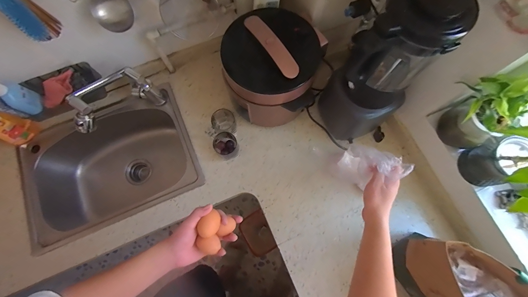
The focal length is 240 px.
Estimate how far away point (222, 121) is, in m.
0.76
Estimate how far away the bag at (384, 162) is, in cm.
53.6
